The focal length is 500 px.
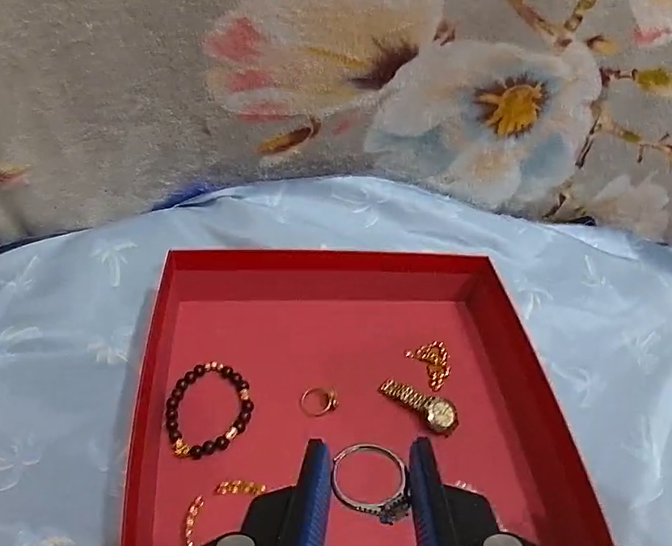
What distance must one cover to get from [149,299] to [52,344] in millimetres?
86

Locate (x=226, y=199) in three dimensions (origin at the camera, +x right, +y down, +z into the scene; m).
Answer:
(-0.095, -0.065, 0.426)

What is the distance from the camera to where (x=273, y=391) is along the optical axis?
31.6 cm

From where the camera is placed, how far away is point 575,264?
444 millimetres

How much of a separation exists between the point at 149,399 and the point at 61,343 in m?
0.12

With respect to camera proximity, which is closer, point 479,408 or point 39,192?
point 479,408

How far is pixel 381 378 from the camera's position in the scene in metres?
0.33

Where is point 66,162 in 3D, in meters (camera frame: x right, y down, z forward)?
(-0.234, -0.101, 0.381)

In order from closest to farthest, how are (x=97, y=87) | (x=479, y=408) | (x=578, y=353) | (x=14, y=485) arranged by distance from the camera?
(x=14, y=485) → (x=479, y=408) → (x=97, y=87) → (x=578, y=353)

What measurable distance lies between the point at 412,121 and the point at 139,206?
259 millimetres

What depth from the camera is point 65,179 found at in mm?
392

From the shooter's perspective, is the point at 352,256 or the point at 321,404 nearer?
the point at 321,404

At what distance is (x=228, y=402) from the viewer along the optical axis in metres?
0.30

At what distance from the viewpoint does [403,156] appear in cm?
44.4

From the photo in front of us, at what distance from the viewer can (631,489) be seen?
10.89 inches

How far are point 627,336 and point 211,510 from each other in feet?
1.23

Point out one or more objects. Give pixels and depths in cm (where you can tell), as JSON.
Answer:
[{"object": "gold watch", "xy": [422, 407], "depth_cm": 30.9}, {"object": "small gold ring", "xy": [319, 401]}, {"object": "red tray", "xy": [538, 396], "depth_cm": 28.9}, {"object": "gold chain", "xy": [433, 358]}, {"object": "silver ring", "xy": [369, 484]}, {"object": "grey flowered cloth", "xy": [61, 0], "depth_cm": 28.6}]

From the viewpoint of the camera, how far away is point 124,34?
12.59 inches
